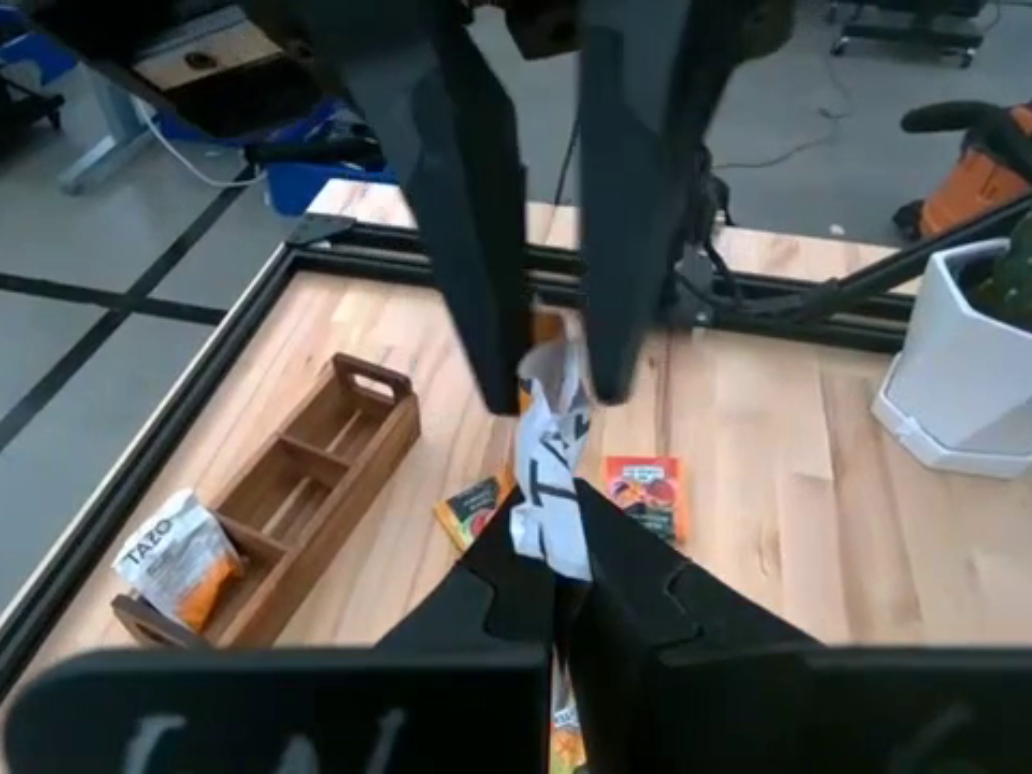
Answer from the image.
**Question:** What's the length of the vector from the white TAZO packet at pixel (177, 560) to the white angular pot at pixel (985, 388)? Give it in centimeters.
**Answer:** Straight line: 56.4 cm.

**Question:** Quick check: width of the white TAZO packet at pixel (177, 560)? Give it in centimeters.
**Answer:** It's about 6.2 cm across.

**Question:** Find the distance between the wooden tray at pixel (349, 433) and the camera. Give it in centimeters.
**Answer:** 57.7 cm from the camera.

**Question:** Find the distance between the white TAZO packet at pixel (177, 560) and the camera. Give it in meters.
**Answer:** 0.427 m from the camera.

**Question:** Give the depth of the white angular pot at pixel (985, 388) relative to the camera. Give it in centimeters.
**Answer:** About 49.7 cm.

